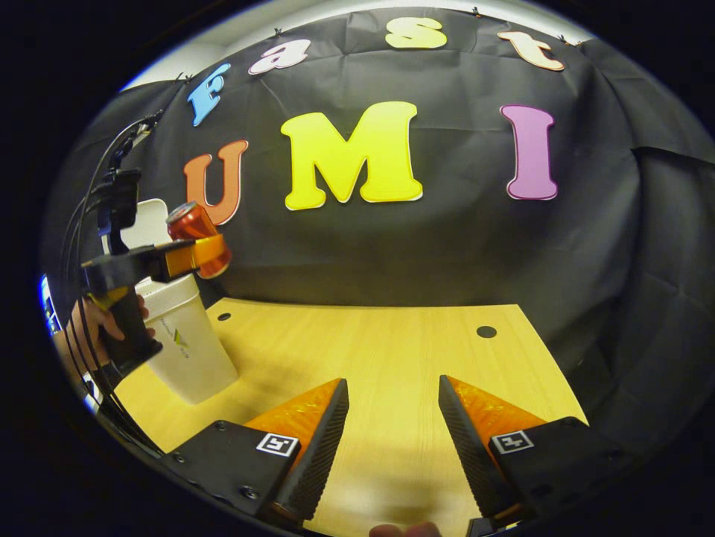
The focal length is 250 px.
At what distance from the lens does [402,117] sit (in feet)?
1.434

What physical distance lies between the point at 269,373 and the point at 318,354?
0.419 ft

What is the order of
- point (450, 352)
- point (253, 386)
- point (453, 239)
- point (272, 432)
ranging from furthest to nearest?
point (453, 239)
point (450, 352)
point (253, 386)
point (272, 432)

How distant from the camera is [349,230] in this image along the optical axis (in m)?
0.584

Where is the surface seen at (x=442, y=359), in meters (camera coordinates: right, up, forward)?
(0.178, -0.224, 0.453)

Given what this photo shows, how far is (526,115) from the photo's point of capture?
34.7 cm

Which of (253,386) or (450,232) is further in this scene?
(450,232)

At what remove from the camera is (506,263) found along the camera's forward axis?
1.753 ft

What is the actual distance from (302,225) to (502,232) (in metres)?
0.509

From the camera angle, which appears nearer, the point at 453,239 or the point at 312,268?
the point at 453,239

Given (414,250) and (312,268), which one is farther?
(312,268)

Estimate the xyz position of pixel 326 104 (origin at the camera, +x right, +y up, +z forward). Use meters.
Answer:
(-0.101, 0.477, 0.471)

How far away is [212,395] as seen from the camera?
37.6cm

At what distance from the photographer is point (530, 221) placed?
458 mm

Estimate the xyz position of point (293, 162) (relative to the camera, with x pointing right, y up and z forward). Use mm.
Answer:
(-176, 306, 546)

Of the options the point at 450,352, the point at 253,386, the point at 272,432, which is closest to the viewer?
the point at 272,432

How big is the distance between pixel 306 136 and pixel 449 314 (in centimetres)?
66.9

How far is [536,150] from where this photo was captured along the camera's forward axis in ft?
1.228

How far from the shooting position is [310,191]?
56.4cm

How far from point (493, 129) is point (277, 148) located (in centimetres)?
54.4

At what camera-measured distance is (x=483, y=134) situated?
0.401 m

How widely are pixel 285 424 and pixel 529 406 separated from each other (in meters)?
0.420

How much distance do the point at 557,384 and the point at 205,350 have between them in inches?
27.36
